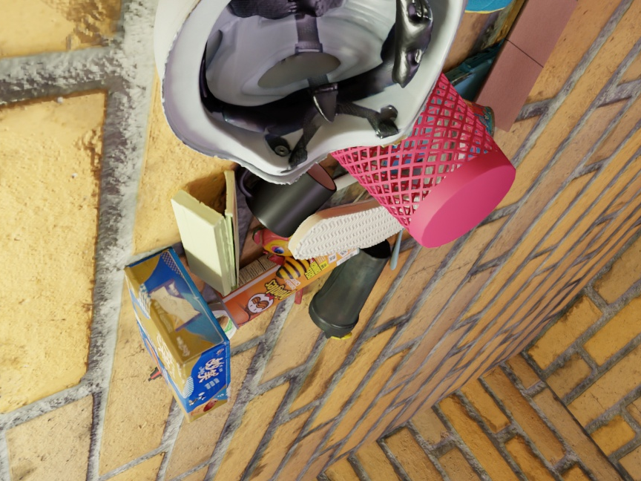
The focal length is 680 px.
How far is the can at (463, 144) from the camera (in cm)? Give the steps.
Edges: (435, 88), (435, 186)
Physical size parallel to the image plane ~ 12.5 cm
Size in the image = 186 - 88 = 98 px
Depth = focal length * physical size / size in the image = 680 * 12.5 / 98 = 86.7 cm
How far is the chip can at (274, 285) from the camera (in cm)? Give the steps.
Edges: (219, 323), (357, 250)
Physical size parallel to the image plane ~ 23.5 cm
Size in the image = sqrt((357 - 219)**2 + (323 - 250)**2) = 156 px
Depth = focal length * physical size / size in the image = 680 * 23.5 / 156 = 102.4 cm
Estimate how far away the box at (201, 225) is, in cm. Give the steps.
Edges: (224, 171), (230, 292)
Physical size parallel to the image plane ~ 15.2 cm
Size in the image = sqrt((230 - 224)**2 + (292 - 171)**2) = 121 px
Depth = focal length * physical size / size in the image = 680 * 15.2 / 121 = 85.4 cm
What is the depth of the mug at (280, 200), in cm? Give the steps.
Edges: (237, 186), (336, 187)
Physical size parallel to the image plane ~ 12.3 cm
Size in the image = sqrt((336 - 237)**2 + (187 - 186)**2) = 99 px
Depth = focal length * physical size / size in the image = 680 * 12.3 / 99 = 84.5 cm
